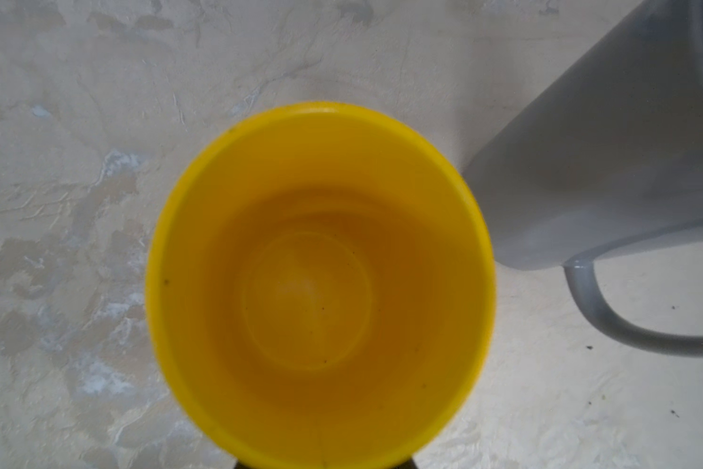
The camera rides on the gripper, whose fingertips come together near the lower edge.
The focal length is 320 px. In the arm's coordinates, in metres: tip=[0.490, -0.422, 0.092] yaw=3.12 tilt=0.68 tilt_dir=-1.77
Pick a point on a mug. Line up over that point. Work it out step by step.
Mug: at (655, 152)
Where the gripper would land: (333, 450)
Error right in the image ~ 0.088 m
Error up in the image ~ 0.078 m
Image right, in the arm's axes = (cos(yaw), sin(yaw)) = (cos(3.12), sin(3.12)) = (-1.000, 0.022)
Image up, in the arm's axes = (-sin(yaw), cos(yaw)) = (-0.022, -1.000)
Move = error right * image right + error up * image up = 0.088 * (-1.000, 0.022) + 0.078 * (-0.022, -1.000) = (-0.090, -0.076) m
Target = tip + move = (0.490, -0.422) + (-0.090, -0.076) = (0.400, -0.498) m
Distance to move = sqrt((-0.090)**2 + (-0.076)**2) = 0.118 m
Lined up before the move (within 0.02 m)? 0.118 >= 0.02, so no
